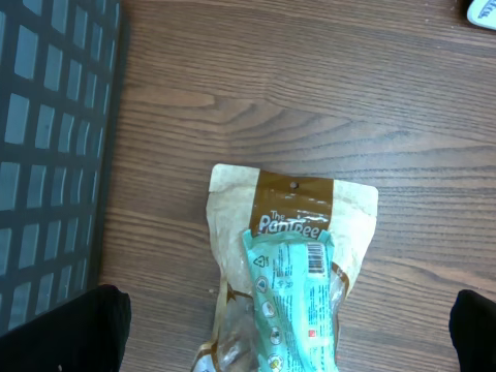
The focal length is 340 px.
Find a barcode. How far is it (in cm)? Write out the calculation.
Pixel: (316, 247)
Edges: (315, 242), (315, 273)
Span in pixels = 273 - 242 = 31 px
Real span ≈ 2.5 cm
Distance = focal length · real span / span in pixels = 340 · 2.5 / 31 = 27.4 cm
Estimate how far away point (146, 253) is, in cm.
31.8
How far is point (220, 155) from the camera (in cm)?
31.8
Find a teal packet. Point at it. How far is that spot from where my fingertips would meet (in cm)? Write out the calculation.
Where the fingertips would meet: at (282, 305), depth ≈ 9.5 cm
Teal packet: at (288, 256), depth ≈ 26.7 cm
Forward = object depth - fingertip depth = 26.7 - 9.5 = 17.2 cm
Right of the fingertips ≈ 0.3 cm
Down from the fingertips ≈ 2.2 cm
Straight-line distance = √(forward² + right² + down²) = √(17.2² + 0.3² + 2.2²) = 17.3 cm
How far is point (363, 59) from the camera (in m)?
0.32
